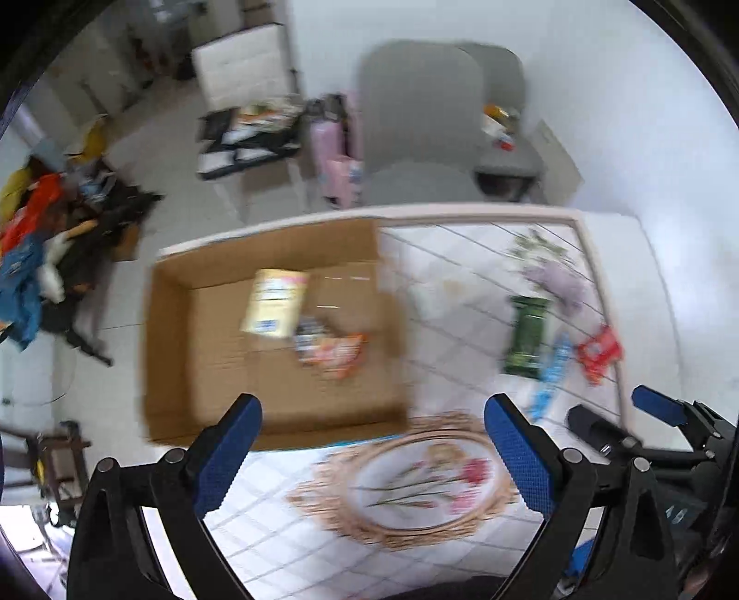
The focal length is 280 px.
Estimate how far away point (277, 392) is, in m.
0.372
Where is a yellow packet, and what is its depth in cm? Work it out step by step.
Pixel: (275, 302)
Opposite edges: (267, 337), (283, 269)
Span in the image = √((283 − 267)² + (337 − 269)²) = 70 px
Physical span ≈ 9.5 cm
Distance from the camera = focal length × physical span / span in the image = 280 × 9.5 / 70 = 38.0 cm
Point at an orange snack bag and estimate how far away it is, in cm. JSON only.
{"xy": [335, 353], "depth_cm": 34.5}
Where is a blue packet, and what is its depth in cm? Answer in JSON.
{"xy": [552, 379], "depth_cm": 36.9}
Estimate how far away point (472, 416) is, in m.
0.371
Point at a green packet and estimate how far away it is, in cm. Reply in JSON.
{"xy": [526, 334], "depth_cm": 37.1}
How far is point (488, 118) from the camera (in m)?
0.861
